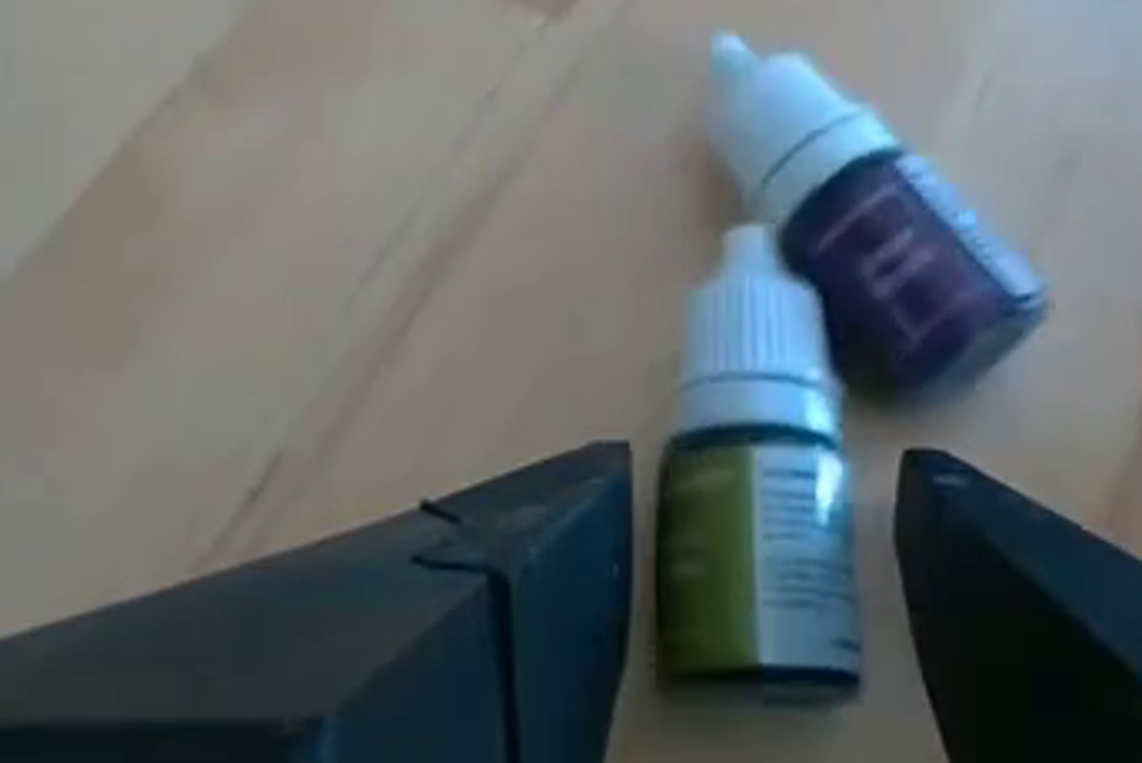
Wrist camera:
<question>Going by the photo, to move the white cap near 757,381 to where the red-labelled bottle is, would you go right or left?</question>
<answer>right</answer>
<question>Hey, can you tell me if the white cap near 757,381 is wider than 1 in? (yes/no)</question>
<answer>No.</answer>
